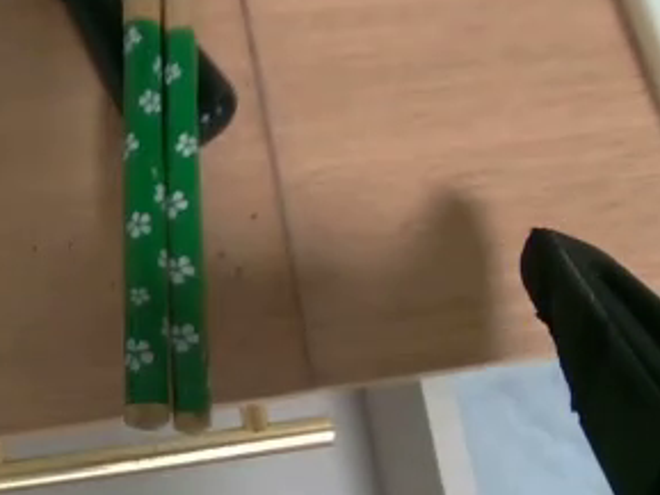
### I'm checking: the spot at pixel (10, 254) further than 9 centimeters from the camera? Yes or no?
yes

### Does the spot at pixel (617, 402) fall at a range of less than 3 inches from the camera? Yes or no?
no

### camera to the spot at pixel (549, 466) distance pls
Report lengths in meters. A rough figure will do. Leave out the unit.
0.96

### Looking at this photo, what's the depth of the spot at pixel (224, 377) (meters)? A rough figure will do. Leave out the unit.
0.15

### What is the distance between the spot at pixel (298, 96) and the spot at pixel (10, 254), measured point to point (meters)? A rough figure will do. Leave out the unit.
0.08

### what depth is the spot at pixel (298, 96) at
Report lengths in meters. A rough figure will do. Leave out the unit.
0.18

